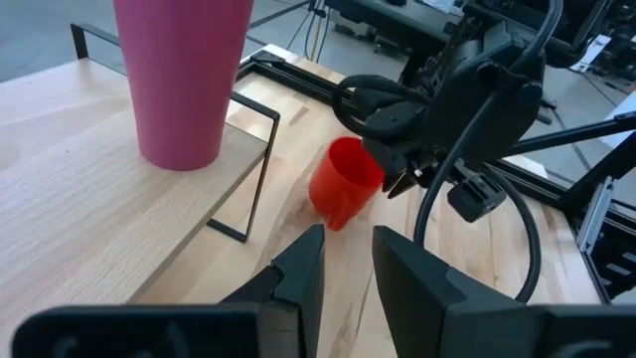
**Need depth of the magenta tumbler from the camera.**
About 0.180 m.

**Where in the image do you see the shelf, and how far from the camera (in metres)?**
column 70, row 210, 0.189 m

